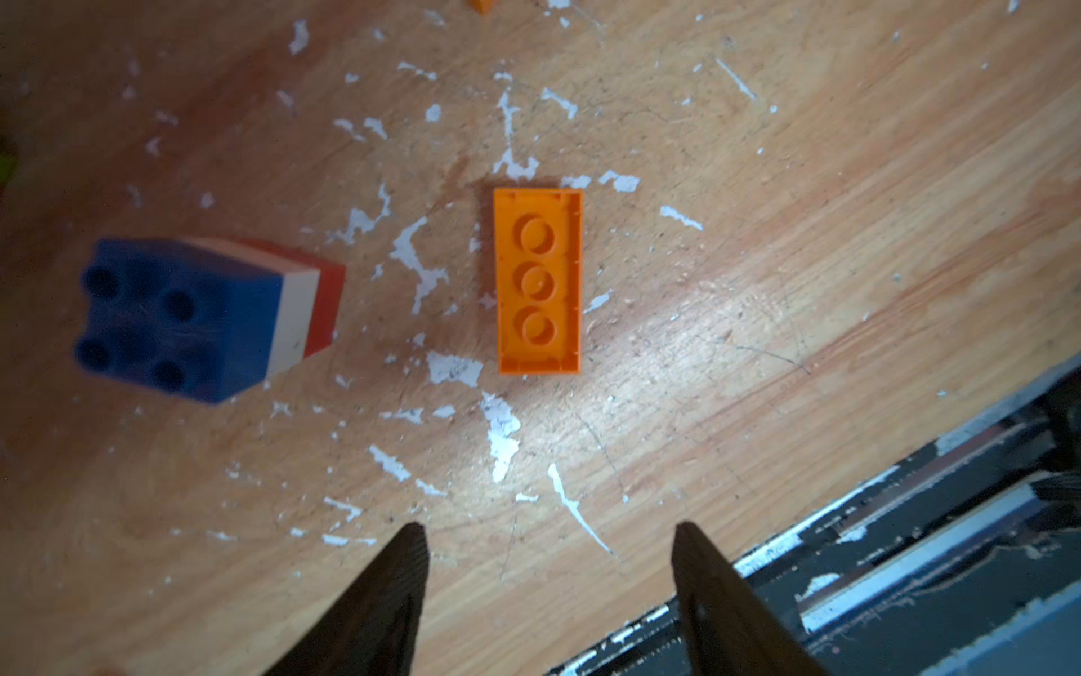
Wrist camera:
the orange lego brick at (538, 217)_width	3 cm
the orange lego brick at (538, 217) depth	14 cm
